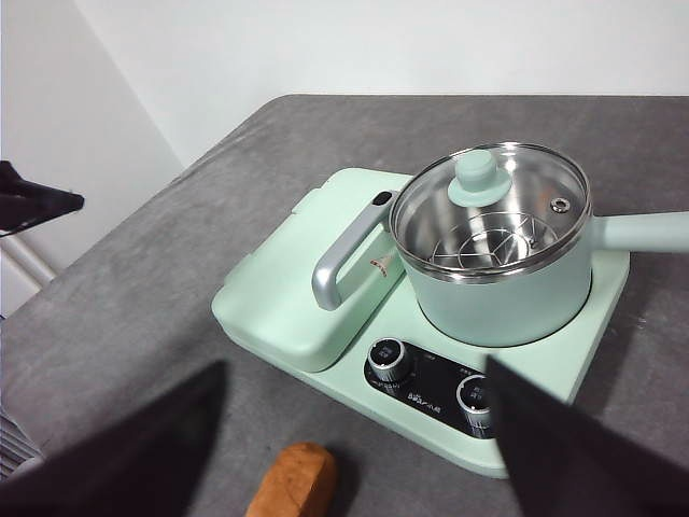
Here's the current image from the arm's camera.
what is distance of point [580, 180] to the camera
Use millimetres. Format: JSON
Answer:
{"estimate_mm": 371}
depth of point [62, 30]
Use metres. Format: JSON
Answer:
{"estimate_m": 1.190}
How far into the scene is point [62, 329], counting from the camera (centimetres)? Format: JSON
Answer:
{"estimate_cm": 73.2}
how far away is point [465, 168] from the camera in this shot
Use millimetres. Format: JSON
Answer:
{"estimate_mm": 371}
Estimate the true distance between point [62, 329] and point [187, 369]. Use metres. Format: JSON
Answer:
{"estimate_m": 0.280}
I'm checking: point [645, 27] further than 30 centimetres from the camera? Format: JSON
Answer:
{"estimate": true}
